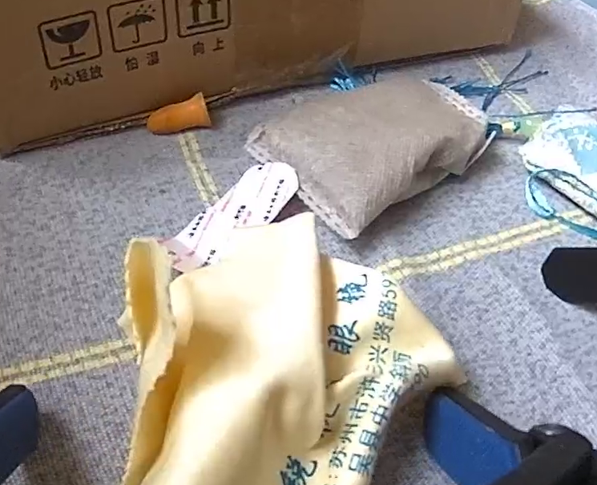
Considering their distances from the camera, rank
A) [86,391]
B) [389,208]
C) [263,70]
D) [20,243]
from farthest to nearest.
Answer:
1. [263,70]
2. [389,208]
3. [20,243]
4. [86,391]

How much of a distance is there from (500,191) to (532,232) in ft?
0.07

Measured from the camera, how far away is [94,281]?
0.17 metres

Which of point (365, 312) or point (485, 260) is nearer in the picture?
point (365, 312)

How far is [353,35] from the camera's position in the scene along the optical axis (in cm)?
23.8

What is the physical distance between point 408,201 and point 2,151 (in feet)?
0.49

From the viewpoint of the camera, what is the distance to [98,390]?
0.495ft

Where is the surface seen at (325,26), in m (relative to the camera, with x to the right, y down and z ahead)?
(0.012, -0.086, 0.228)

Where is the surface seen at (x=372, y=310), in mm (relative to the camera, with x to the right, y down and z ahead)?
(18, 16, 142)

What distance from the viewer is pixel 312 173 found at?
19.7 cm

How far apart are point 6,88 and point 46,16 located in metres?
0.03

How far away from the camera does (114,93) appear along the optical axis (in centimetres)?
20.8

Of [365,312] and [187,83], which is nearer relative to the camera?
[365,312]

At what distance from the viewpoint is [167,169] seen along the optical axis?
21.0 cm

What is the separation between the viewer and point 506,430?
107 mm

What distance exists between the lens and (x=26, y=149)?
208 mm

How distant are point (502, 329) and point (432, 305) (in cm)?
2.4

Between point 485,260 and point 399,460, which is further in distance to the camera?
point 485,260

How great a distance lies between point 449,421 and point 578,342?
0.07m

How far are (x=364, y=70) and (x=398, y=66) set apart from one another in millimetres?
19

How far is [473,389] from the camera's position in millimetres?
161

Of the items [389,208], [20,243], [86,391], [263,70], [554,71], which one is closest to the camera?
[86,391]

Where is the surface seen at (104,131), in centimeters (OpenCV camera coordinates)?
(-7.4, -4.3, 21.9)
